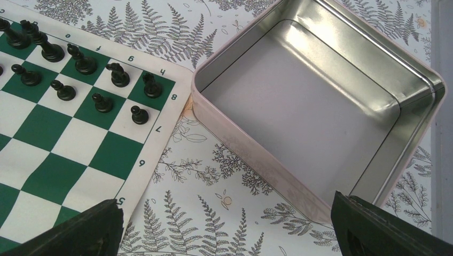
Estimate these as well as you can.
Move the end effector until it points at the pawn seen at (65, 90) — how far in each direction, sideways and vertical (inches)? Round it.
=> 6 in to the left, 0 in up
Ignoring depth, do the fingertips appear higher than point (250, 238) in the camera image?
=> Yes
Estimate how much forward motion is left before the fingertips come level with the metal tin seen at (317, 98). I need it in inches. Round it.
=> ~7 in
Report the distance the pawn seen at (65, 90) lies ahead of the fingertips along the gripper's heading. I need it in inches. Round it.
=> ~5 in
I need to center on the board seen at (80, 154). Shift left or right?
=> Left
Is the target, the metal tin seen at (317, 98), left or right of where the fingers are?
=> Right
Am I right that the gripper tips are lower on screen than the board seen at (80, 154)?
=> Yes
